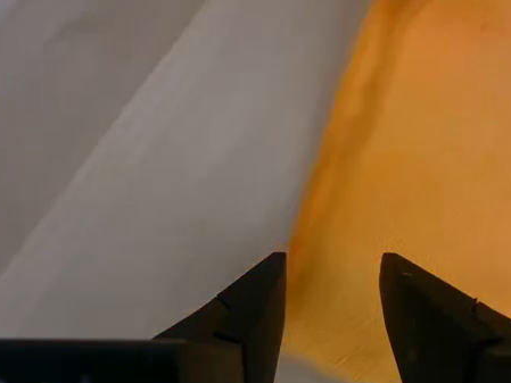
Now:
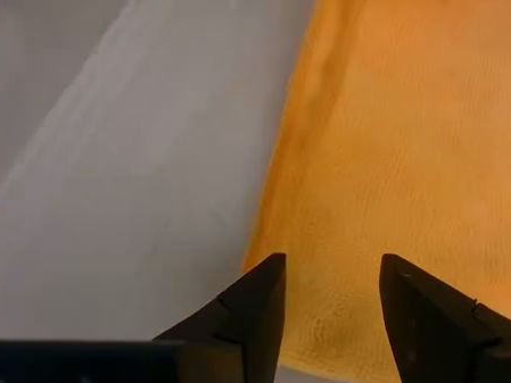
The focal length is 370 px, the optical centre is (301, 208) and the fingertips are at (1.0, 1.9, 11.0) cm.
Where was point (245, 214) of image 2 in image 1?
[286, 220]
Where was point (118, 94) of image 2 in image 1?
[178, 103]
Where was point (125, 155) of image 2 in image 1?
[180, 160]
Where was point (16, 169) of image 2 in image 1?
[80, 171]
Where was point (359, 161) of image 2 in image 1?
[394, 175]
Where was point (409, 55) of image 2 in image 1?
[448, 78]
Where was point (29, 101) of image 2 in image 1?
[96, 108]
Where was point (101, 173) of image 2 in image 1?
[157, 176]
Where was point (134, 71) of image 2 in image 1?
[194, 82]
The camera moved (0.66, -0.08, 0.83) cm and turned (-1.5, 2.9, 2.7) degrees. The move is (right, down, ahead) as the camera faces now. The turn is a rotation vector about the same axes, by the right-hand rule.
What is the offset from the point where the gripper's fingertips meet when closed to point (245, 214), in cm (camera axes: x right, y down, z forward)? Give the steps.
Match in image 1: (286, 220)
Lens distortion: small
With the camera's turn undone = (286, 220) rotated by (1.5, -2.9, -2.7) degrees = (268, 211)
Parallax in x = 268 - 245 = 23 px
Pixels from centre = 268 - 301 = -33 px
Depth = (focal length · move right - pixels from centre · move ahead) / parallax = (370 · 0.66 - (-33) · 0.83) / 23 = (244.2 - (-27.39)) / 23 = 271.59 / 23 = 11.8 cm
Right of the camera = (x - centre x) · depth / focal length = (245 - 301) · 11.8 / 370 = -1.8 cm
Down from the camera = (y - centre y) · depth / focal length = (214 - 208) · 11.8 / 370 = 0.2 cm
From the fingertips = (right, down, depth) - fingertips = (-1.8, 0.2, 11.8) - (1.0, 1.9, 11.0) = (-2.8, -1.7, 0.8) cm
If I closed now, would that point be between the fingertips? maybe
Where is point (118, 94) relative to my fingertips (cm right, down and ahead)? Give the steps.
Match in image 1: (178, 103)
Lens distortion: small
With the camera's turn undone = (178, 103) rotated by (1.5, -2.9, -2.7) degrees = (151, 97)
Parallax in x = 151 - 118 = 33 px
Pixels from centre = 151 - 301 = -150 px
Depth = (focal length · move right - pixels from centre · move ahead) / parallax = (370 · 0.66 - (-150) · 0.83) / 33 = (244.2 - (-124.5)) / 33 = 368.7 / 33 = 11.2 cm
Right of the camera = (x - centre x) · depth / focal length = (118 - 301) · 11.2 / 370 = -5.5 cm
Down from the camera = (y - centre y) · depth / focal length = (94 - 208) · 11.2 / 370 = -3.5 cm
From the fingertips = (right, down, depth) - fingertips = (-5.5, -3.5, 11.2) - (1.0, 1.9, 11.0) = (-6.5, -5.4, 0.2) cm
If I closed now, would that point be between the fingertips? no
